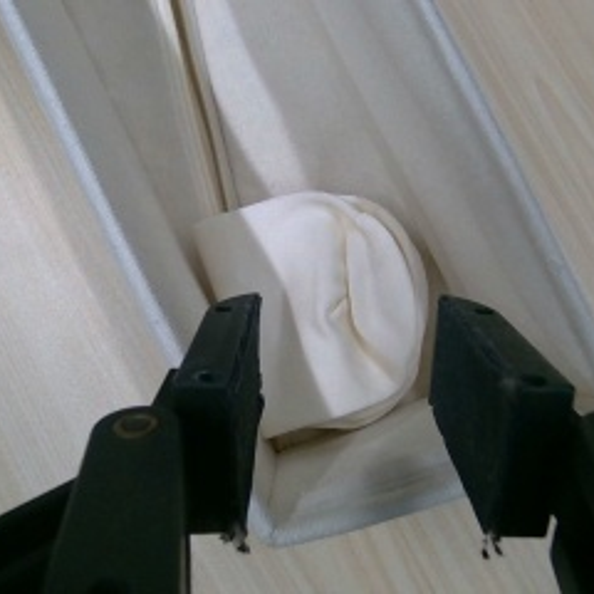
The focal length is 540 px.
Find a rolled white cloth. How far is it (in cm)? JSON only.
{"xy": [327, 308], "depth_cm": 19.1}
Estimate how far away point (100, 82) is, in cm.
22.8
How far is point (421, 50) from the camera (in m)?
0.15
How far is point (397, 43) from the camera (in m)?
0.16
